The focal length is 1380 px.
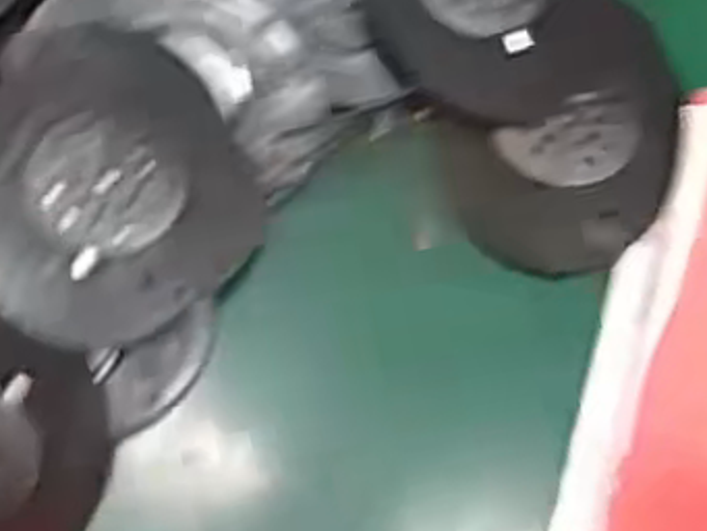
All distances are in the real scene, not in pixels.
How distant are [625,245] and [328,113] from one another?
0.094 m

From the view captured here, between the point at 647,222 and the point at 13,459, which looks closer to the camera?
the point at 13,459

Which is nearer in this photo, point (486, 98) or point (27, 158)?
point (27, 158)

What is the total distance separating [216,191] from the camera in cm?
37.8

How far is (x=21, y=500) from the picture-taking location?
35.3 cm

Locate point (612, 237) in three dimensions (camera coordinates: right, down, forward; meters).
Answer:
(0.074, -0.008, 0.408)

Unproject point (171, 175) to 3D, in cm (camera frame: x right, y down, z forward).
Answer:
(-4.9, -2.4, 36.7)

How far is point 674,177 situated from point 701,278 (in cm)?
3.1

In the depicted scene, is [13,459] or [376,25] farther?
[376,25]

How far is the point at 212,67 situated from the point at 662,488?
0.171 meters

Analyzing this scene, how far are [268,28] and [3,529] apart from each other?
0.514 ft

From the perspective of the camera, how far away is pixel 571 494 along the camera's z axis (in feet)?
1.267

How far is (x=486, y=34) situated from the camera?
15.76 inches

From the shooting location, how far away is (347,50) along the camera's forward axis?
39.3 cm

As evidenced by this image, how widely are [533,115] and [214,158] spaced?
95 mm

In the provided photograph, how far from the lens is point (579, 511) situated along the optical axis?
1.257 ft

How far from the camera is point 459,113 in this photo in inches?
15.80

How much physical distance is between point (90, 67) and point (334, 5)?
72 millimetres

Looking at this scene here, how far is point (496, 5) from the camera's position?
1.317 ft

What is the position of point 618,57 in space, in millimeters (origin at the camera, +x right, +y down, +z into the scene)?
(76, -60, 410)

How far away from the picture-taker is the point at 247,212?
0.384m
